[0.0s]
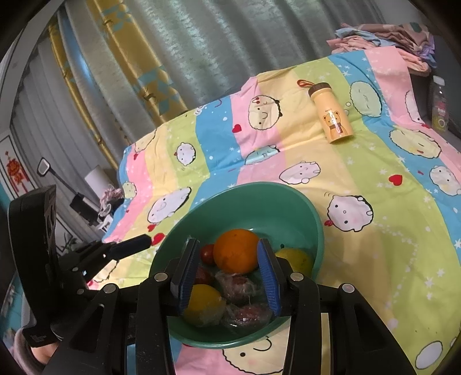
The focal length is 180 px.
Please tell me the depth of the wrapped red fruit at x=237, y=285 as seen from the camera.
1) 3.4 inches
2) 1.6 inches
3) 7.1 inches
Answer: 3
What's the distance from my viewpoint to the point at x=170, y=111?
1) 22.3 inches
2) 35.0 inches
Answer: 2
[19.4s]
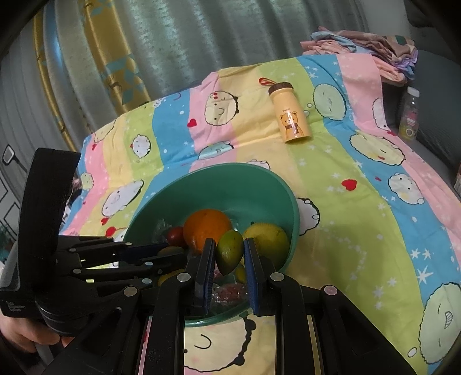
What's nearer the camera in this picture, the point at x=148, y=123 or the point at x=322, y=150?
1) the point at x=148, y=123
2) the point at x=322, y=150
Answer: 2
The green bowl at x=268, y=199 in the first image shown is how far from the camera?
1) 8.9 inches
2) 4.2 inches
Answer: 1
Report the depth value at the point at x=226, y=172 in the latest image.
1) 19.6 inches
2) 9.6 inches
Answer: 2
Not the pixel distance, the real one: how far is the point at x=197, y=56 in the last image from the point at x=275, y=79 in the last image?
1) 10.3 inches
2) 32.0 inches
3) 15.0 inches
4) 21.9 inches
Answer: 4
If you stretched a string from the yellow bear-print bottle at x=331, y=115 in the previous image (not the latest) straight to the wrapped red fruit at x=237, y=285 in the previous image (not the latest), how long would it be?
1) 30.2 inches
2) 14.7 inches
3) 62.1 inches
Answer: 2
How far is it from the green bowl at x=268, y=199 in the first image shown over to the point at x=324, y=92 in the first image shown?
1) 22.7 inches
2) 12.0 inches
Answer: 2
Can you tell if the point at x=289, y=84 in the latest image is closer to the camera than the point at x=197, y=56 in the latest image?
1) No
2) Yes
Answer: 2
